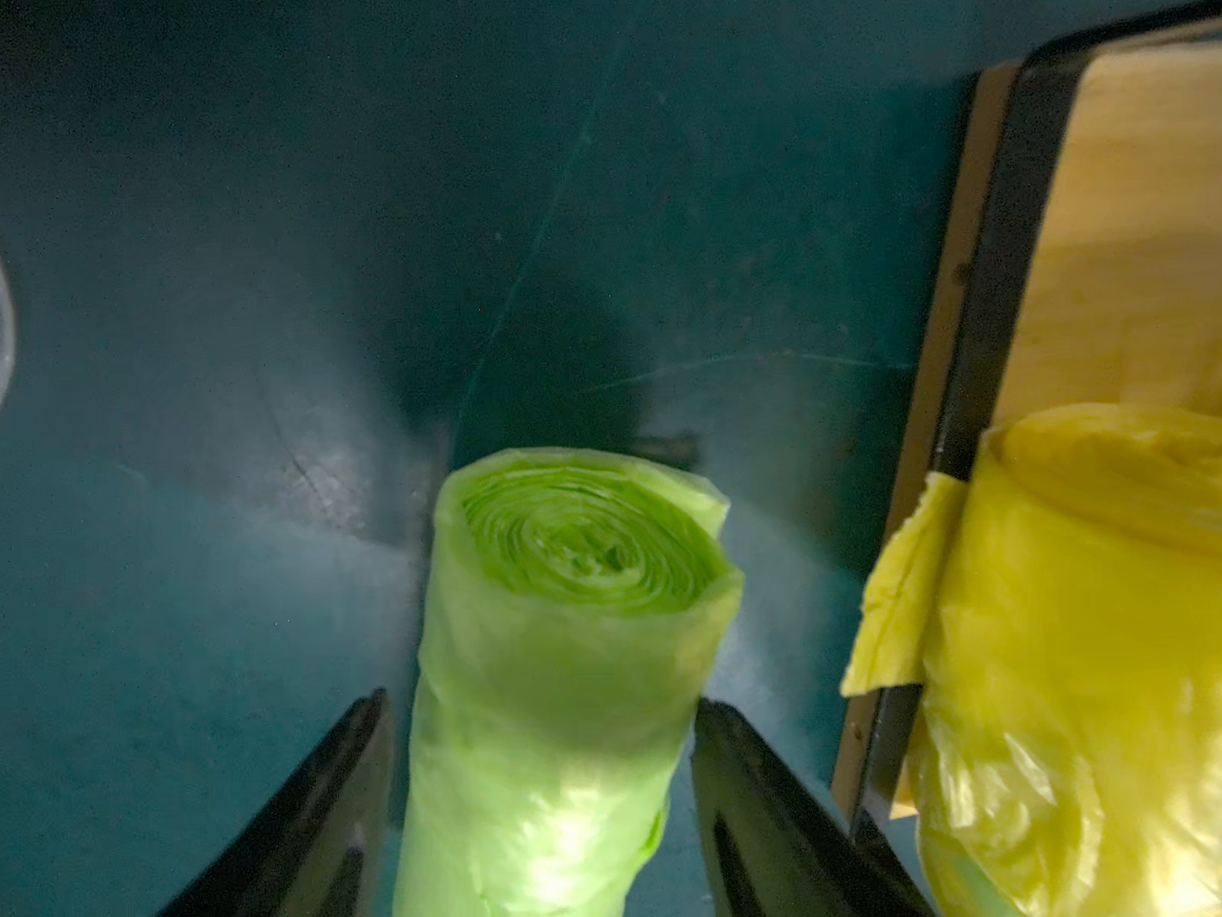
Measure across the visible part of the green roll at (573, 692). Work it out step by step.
Physical size ≈ 4.6 cm
Edge pixels: (420, 675), (695, 707)
Size in pixels = √((695 − 420)² + (707 − 675)²) = 277 px
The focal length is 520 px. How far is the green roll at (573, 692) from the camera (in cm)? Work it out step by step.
Depth = focal length × physical size ÷ size in pixels = 520 × 4.6 ÷ 277 = 8.6 cm
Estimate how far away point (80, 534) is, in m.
0.108
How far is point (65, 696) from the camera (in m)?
0.122
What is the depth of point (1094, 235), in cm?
10.0
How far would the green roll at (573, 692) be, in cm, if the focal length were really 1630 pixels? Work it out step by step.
Depth = focal length × physical size ÷ size in pixels = 1630 × 4.6 ÷ 277 = 27.1 cm
